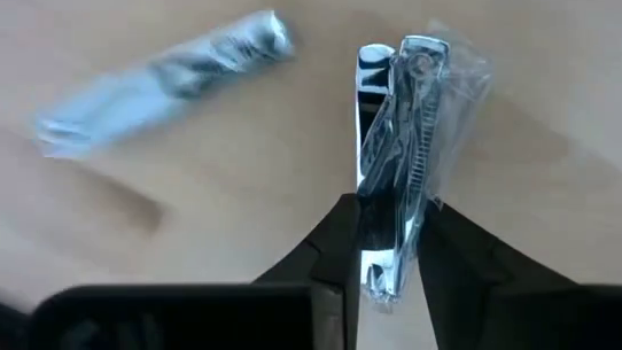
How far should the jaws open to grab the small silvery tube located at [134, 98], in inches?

0.6 in

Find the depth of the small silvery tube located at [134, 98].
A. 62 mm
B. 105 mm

B

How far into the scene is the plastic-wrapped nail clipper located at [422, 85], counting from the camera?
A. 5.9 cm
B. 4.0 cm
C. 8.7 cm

C

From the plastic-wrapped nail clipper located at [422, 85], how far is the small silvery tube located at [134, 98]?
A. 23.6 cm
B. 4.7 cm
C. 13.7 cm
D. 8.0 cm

D

